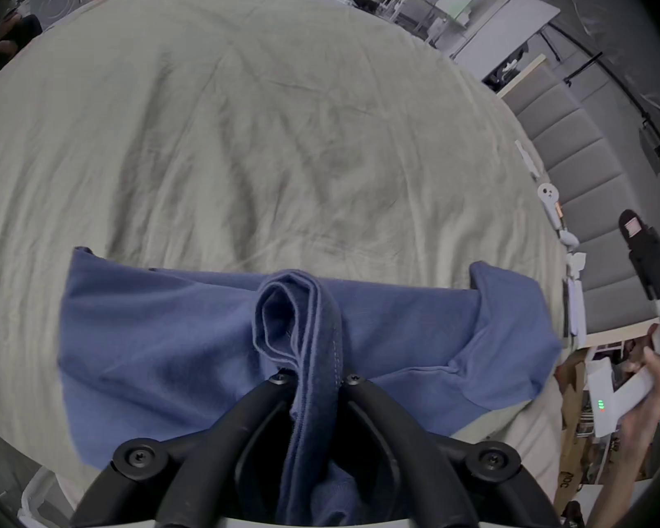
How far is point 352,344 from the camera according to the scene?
0.136m

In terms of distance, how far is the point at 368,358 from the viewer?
14.0 cm

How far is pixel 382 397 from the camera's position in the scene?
7.6 cm

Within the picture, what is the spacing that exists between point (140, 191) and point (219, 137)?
2.77 inches

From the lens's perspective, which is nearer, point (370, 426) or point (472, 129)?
point (370, 426)

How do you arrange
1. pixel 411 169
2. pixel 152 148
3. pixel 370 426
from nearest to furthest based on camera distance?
pixel 370 426 → pixel 152 148 → pixel 411 169

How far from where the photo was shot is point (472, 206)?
0.257 meters

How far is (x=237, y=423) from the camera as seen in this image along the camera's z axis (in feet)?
0.190

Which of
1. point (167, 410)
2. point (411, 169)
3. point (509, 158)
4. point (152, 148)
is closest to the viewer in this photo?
point (167, 410)

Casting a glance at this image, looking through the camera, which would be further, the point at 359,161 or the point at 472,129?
the point at 472,129

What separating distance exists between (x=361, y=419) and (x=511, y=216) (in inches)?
16.11

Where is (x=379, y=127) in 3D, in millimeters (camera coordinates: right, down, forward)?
(55, -148, 223)

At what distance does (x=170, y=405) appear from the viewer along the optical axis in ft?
0.294

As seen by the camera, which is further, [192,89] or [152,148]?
[192,89]

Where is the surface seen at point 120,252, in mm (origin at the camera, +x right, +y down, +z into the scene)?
(-126, -7, 103)

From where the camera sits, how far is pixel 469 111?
39.9cm

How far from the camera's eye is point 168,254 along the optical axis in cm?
11.6

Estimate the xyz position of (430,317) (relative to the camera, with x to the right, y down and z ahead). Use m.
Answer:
(0.076, 0.040, 0.165)

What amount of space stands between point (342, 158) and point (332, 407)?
181 mm

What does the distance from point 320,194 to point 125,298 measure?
146 millimetres

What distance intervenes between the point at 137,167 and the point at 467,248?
30.7 cm

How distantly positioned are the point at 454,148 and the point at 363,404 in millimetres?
349

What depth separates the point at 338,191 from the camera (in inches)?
6.86
